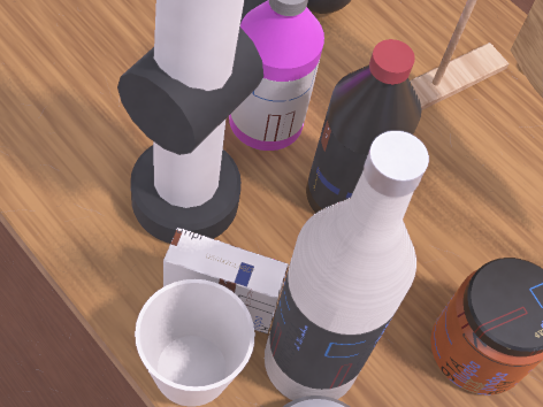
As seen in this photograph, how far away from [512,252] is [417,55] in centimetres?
22.3

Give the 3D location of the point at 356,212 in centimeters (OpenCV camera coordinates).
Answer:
(4.6, 0.5, 49.8)

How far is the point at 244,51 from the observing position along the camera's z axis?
621mm

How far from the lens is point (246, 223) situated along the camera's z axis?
776 mm

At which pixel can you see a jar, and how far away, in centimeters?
(499, 325), 64.7 centimeters

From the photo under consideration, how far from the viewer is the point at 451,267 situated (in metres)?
0.777

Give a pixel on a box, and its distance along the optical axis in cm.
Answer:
[228,271], 67.1 cm

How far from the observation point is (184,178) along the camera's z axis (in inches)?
27.49

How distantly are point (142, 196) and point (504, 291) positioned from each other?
295 mm

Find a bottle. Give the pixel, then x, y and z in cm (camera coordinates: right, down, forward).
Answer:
(348,276), at (4.5, 4.3, 52.6)

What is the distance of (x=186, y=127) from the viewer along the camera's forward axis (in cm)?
60.2

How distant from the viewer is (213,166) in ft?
2.297

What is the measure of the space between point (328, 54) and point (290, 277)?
36.1cm

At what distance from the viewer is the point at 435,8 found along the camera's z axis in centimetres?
92.5

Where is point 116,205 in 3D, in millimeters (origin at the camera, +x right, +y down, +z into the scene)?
(-134, 1, 771)

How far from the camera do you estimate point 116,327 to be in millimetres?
716

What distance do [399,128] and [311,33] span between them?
11.0 centimetres
